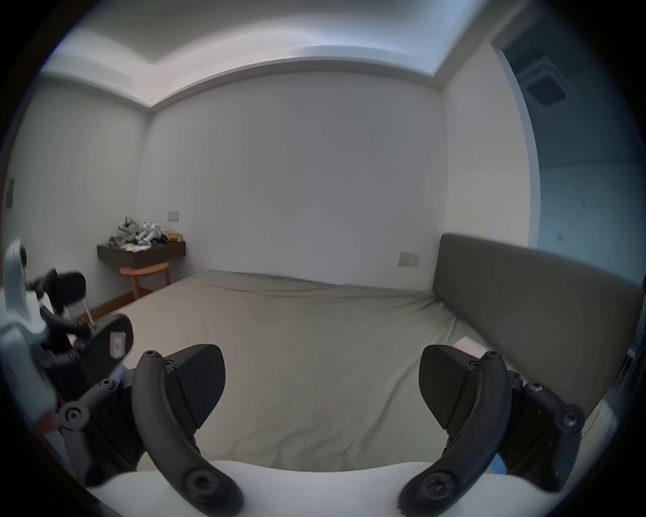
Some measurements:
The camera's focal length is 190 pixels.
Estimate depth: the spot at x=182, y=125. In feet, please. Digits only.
4

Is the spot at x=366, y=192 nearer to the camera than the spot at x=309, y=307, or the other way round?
spot at x=309, y=307

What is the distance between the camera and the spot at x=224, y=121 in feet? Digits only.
4

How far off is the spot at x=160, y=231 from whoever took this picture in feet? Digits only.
4

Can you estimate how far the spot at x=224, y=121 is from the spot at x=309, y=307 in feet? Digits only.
6

